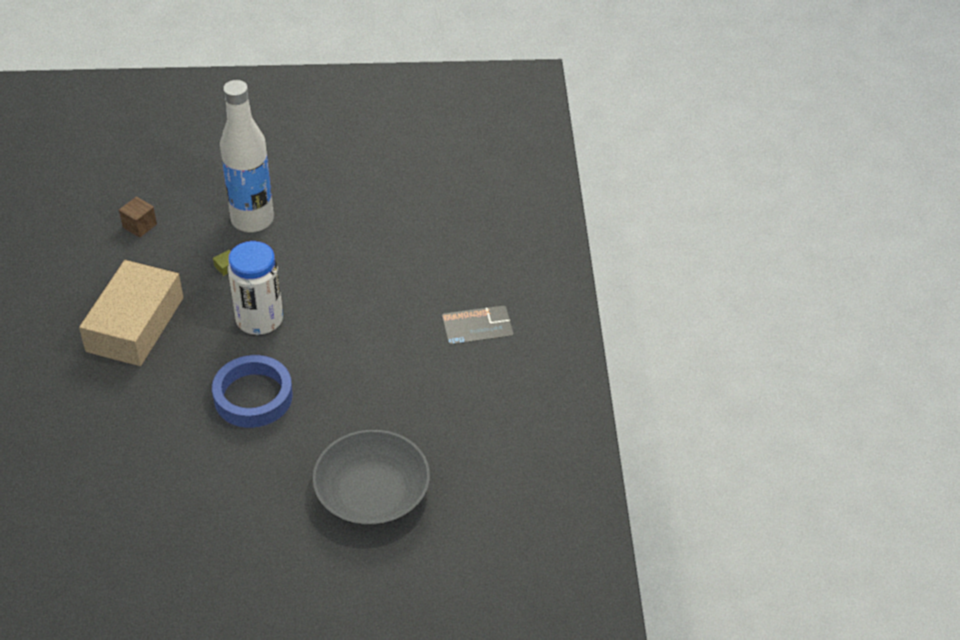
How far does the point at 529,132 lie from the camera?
2277 mm

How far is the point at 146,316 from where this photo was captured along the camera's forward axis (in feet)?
6.395

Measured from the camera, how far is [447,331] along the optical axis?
200.3 cm

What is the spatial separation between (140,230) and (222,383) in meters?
0.317

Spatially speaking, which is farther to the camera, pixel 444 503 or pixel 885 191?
pixel 885 191

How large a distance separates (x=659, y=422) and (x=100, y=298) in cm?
132.2

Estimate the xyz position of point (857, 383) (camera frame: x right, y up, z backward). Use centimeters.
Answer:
(75.3, -12.7, -304.0)

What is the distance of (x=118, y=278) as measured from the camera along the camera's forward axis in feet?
6.541

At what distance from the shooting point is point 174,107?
7.557ft

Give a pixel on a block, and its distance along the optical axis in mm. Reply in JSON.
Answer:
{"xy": [137, 217], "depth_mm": 2092}

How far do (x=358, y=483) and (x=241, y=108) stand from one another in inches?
20.56

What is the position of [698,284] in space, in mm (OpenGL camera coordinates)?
(461, 75, -3219)

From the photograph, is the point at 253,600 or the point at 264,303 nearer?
the point at 253,600

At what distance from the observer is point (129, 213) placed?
2097 millimetres

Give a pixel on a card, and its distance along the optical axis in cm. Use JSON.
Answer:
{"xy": [477, 324], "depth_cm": 201.2}

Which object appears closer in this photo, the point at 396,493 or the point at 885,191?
the point at 396,493

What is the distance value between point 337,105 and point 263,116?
113 mm

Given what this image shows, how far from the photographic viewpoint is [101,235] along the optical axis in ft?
6.940

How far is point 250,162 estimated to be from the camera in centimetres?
203.3
